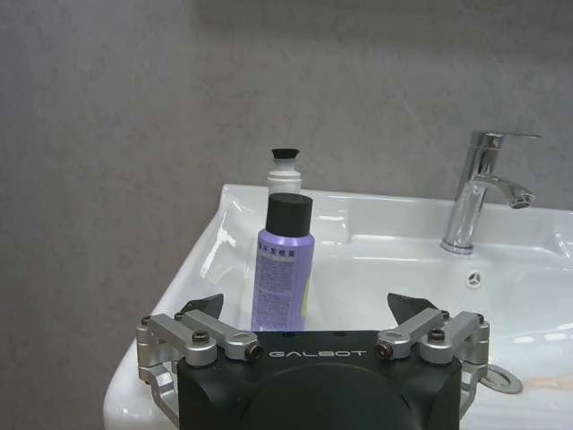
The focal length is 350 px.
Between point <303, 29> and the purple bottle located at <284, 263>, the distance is 44 cm.
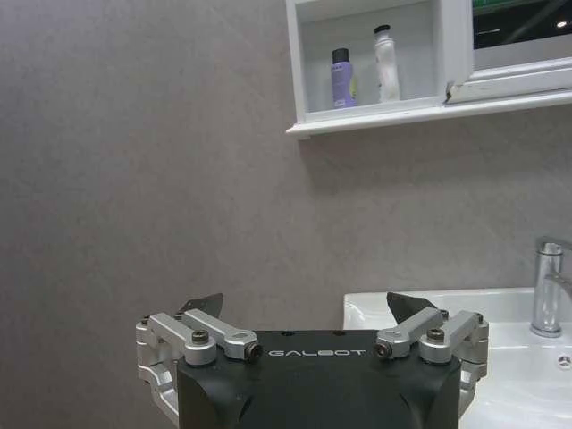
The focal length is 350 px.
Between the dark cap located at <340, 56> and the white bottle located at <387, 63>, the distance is 9 cm.
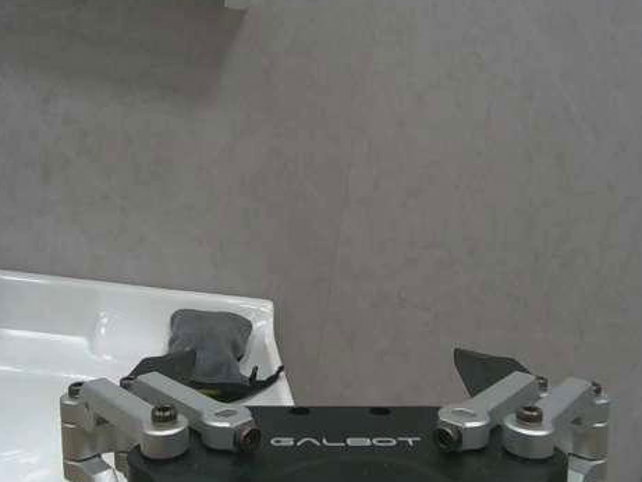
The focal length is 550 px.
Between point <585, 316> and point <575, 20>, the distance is 43 cm.
